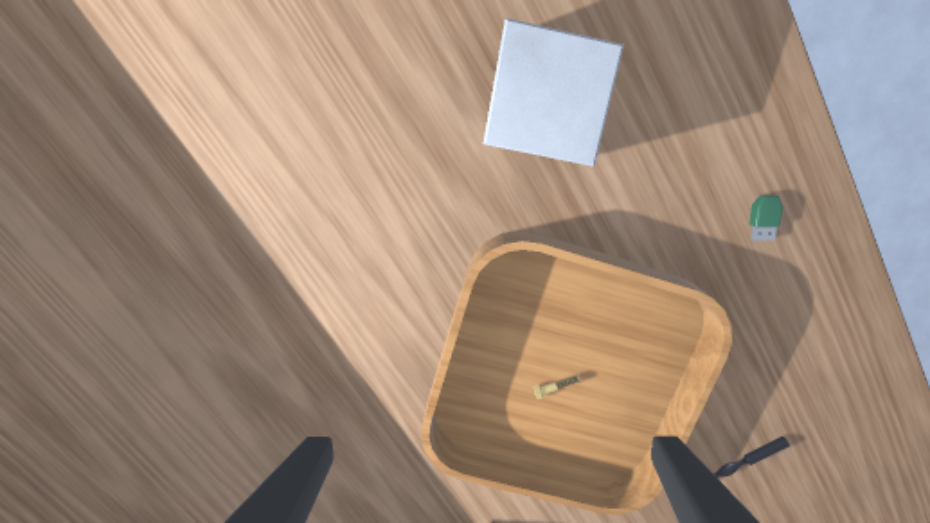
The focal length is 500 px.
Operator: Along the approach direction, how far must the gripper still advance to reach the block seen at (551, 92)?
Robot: 6.4 inches.
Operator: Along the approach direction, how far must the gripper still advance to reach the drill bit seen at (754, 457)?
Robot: 8.2 inches.
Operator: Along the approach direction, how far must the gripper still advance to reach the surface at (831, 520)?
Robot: 8.5 inches.
